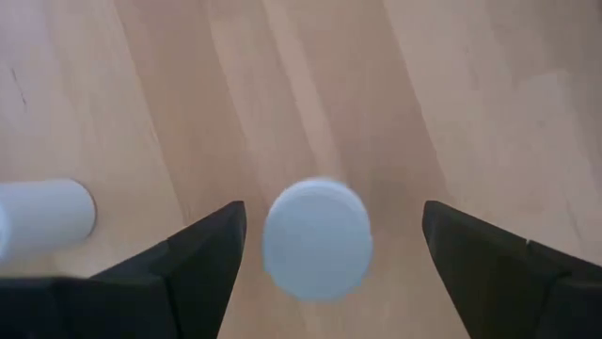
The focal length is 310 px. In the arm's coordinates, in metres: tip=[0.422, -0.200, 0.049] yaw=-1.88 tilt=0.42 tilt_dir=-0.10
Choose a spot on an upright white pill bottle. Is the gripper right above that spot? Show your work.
Upright white pill bottle: pixel (316, 239)
Where the gripper would land: (329, 220)
Gap right in the picture ≈ -0.004 m
Gap up in the picture ≈ -0.003 m
Picture right, in the arm's axes = (cos(yaw), sin(yaw)) = (cos(-1.88), sin(-1.88)) = (-0.304, -0.953)
Picture up, in the arm's axes = (-sin(yaw), cos(yaw)) = (0.953, -0.304)
Move = gap right × picture right + gap up × picture up = -0.004 × (-0.304, -0.953) + (-0.003) × (0.953, -0.304) = (-0.002, 0.005) m
Target = tip + move = (0.422, -0.200) + (-0.002, 0.005) = (0.420, -0.195) m
Distance to move = √((-0.002)² + 0.005²) = 0.005 m
Lined up (within 0.02 m)? 0.005 < 0.02, so yes
